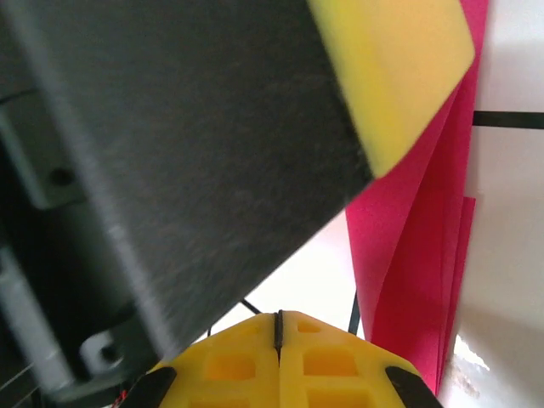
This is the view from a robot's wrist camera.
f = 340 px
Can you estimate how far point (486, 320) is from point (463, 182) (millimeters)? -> 38 mm
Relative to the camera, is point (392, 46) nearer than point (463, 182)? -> Yes
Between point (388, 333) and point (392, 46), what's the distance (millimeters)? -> 100 mm
